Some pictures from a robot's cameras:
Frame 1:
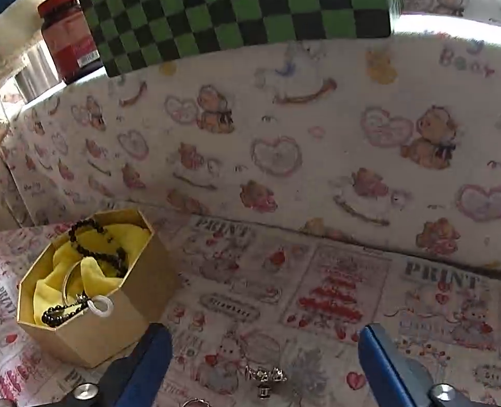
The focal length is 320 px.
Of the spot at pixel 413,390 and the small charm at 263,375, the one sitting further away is the small charm at 263,375.
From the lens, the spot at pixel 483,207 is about 15.0 centimeters away.
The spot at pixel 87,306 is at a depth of 16.6 centimeters.
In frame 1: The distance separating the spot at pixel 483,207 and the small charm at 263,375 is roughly 15.8 centimeters.
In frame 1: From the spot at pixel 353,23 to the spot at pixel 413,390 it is 13.1 centimeters.
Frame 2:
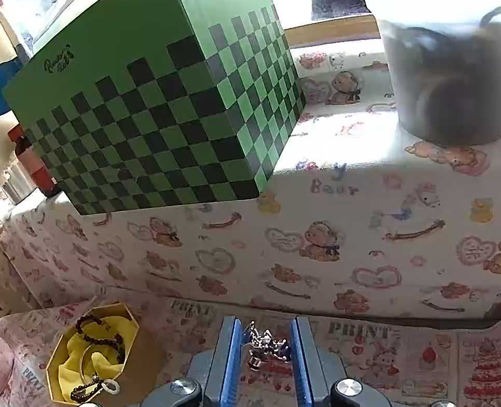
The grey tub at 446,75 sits 13.6 centimeters from the camera.
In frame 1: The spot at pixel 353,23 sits 11.1 centimeters from the camera.
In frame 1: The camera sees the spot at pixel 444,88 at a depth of 12.6 centimeters.
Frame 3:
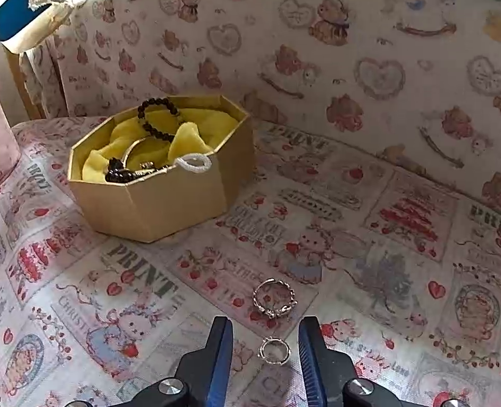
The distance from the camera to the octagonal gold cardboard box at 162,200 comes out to 16.4 centimeters.
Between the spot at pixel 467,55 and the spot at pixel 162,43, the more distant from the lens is the spot at pixel 162,43.
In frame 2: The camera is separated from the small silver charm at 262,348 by 11.9 centimeters.
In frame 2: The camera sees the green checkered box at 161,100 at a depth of 15.1 centimeters.
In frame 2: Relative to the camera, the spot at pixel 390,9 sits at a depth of 13.7 centimeters.
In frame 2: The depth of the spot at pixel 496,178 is 13.5 centimeters.
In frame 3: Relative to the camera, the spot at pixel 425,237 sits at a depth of 17.1 centimeters.
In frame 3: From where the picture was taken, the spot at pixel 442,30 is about 14.5 centimeters away.
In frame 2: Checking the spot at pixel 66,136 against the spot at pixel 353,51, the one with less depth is the spot at pixel 66,136.
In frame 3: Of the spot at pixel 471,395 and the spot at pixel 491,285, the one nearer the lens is the spot at pixel 471,395.
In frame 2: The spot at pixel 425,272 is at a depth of 19.3 centimeters.
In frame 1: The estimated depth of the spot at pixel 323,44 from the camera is 14.3 centimeters.
